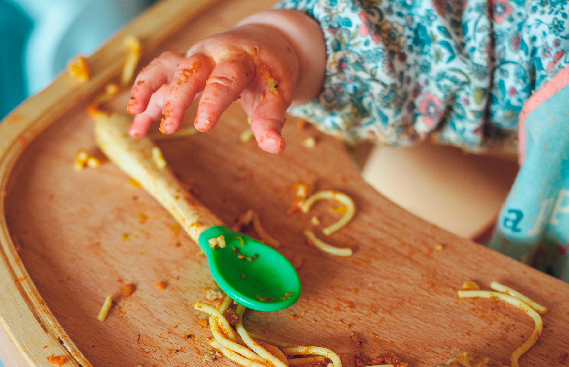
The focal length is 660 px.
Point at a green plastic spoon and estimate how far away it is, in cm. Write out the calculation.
Pixel: (224, 262)
Opposite edges: (96, 119), (291, 305)
Apparent size = √((291 − 96)² + (305 − 119)²) = 269 px
Physical size ≈ 12.1 cm
Depth = focal length × physical size / apparent size = 660 × 12.1 / 269 = 29.7 cm
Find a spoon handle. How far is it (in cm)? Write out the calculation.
Pixel: (152, 174)
Opposite edges: (97, 117), (205, 229)
Apparent size = √((205 − 97)² + (229 − 117)²) = 156 px
Physical size ≈ 7.8 cm
Depth = focal length × physical size / apparent size = 660 × 7.8 / 156 = 33.0 cm
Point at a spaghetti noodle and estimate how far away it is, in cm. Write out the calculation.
Pixel: (331, 196)
Opposite edges: (302, 200), (352, 216)
Apparent size = √((352 − 302)² + (216 − 200)²) = 52 px
Physical size ≈ 2.6 cm
Depth = focal length × physical size / apparent size = 660 × 2.6 / 52 = 33.0 cm
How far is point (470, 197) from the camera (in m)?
0.43
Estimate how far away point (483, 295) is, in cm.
29.4
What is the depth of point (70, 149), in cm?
35.1
